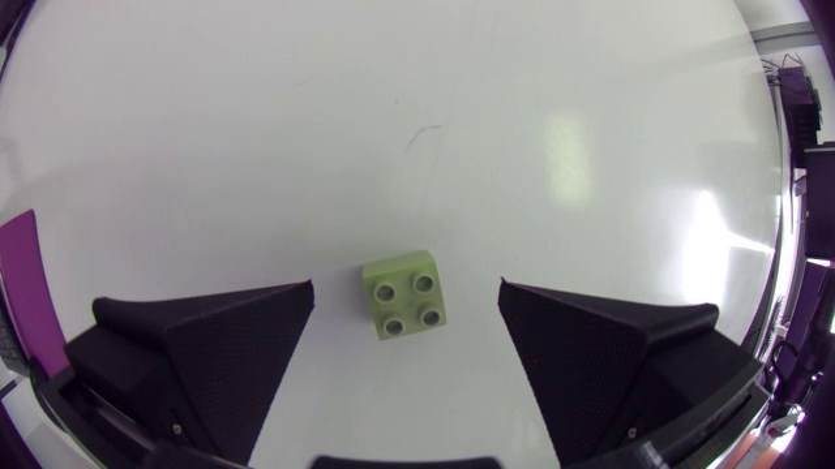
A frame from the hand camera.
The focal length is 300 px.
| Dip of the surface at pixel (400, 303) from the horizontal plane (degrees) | 4 |
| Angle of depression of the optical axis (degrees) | 77 |
